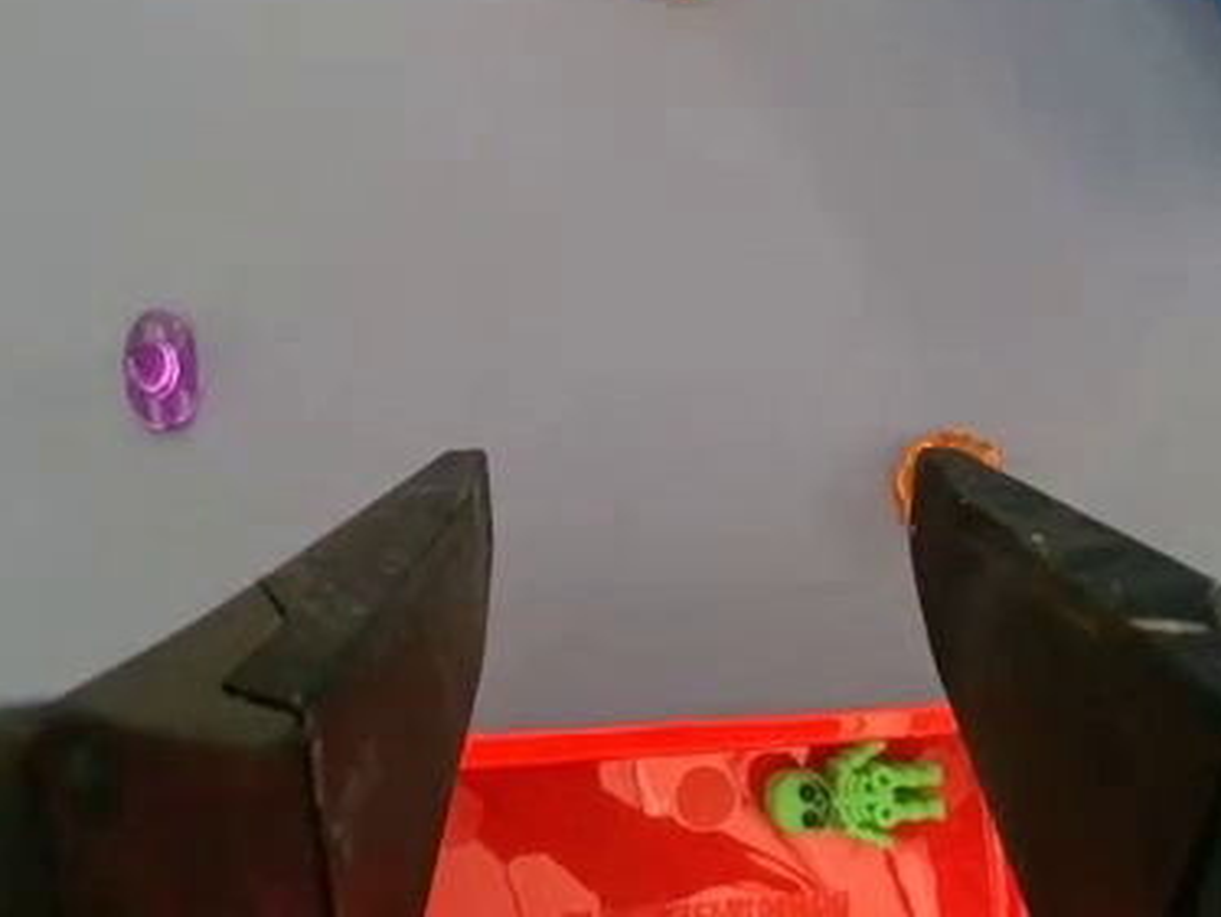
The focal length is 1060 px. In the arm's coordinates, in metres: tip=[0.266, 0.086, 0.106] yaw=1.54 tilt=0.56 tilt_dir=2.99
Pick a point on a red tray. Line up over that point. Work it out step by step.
Red tray: at (680, 804)
Spot straight below the gripper: (618, 523)
Error right in the picture ~ 0.012 m
Error up in the picture ~ -0.056 m
Picture right, in the arm's axes = (cos(yaw), sin(yaw)) = (cos(1.54), sin(1.54)) = (0.031, 1.000)
Picture up, in the arm's axes = (-sin(yaw), cos(yaw)) = (-1.000, 0.031)
Move = error right * picture right + error up * picture up = 0.012 * (0.031, 1.000) + (-0.056) * (-1.000, 0.031) = (0.056, 0.010) m
New position = tip + move = (0.266, 0.086) + (0.056, 0.010) = (0.322, 0.096) m
Length of the move = sqrt(0.056**2 + 0.010**2) = 0.057 m
Lined up already (within 0.02 m)? 0.057 >= 0.02, so no
